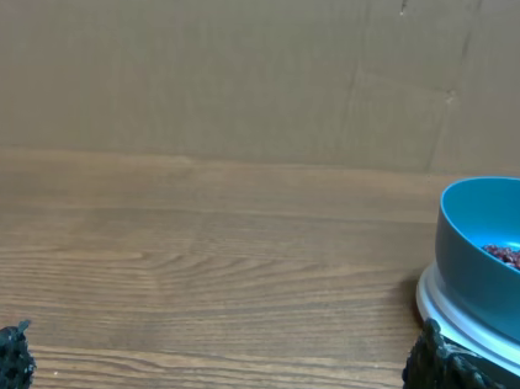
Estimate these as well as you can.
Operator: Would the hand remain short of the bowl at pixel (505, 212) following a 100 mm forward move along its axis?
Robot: Yes
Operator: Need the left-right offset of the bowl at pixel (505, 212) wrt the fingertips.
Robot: Right by 10.0 in
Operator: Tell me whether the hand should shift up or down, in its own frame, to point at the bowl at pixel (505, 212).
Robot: Down
